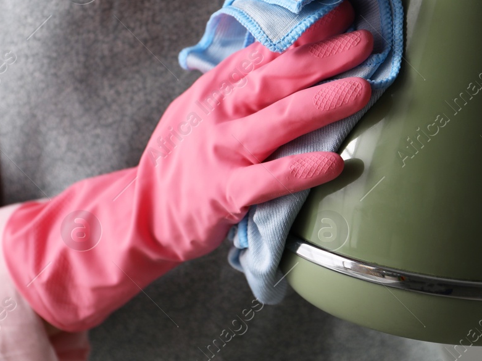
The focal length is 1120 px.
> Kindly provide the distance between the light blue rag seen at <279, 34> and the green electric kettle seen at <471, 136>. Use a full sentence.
The 3D distance between the light blue rag seen at <279, 34> and the green electric kettle seen at <471, 136> comes to 100 millimeters.
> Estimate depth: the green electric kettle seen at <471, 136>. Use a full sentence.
From the lens, the green electric kettle seen at <471, 136> is about 516 millimeters away.
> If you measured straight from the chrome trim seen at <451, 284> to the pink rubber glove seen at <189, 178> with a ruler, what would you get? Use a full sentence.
A straight line from the chrome trim seen at <451, 284> to the pink rubber glove seen at <189, 178> would be 153 millimeters long.
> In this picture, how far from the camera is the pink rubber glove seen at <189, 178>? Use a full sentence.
From the viewpoint of this photo, the pink rubber glove seen at <189, 178> is 598 millimeters away.
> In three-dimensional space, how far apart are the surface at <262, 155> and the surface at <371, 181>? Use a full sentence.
The actual distance between the surface at <262, 155> and the surface at <371, 181> is close to 61 millimeters.
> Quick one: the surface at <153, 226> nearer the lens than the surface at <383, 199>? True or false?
False.
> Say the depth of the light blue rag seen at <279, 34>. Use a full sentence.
The camera sees the light blue rag seen at <279, 34> at a depth of 520 millimeters.
